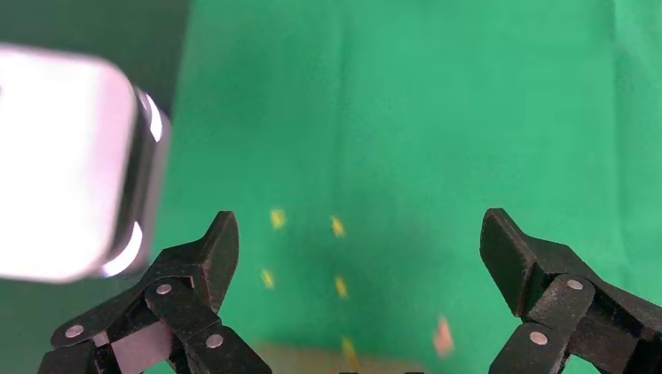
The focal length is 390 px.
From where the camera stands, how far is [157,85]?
1.471ft

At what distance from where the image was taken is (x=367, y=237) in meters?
0.416

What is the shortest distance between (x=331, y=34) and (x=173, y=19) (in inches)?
7.36

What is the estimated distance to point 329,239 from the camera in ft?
1.363

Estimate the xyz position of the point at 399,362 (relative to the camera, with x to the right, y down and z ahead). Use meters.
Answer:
(0.071, 0.182, 0.395)

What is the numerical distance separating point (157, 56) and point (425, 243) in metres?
0.372

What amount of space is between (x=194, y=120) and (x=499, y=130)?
1.126 ft

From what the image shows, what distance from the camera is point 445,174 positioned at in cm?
42.9

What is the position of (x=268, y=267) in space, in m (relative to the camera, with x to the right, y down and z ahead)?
(-0.066, 0.086, 0.410)

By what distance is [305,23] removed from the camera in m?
0.452

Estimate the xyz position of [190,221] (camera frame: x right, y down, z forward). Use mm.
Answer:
(-151, 37, 417)

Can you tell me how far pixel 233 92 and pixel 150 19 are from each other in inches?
5.53

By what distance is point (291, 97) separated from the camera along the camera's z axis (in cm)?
44.1

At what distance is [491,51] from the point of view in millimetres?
454

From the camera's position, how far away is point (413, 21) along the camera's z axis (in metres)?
0.457

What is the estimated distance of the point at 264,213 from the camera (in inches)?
16.51

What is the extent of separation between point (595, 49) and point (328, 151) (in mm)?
343

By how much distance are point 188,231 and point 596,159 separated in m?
0.463
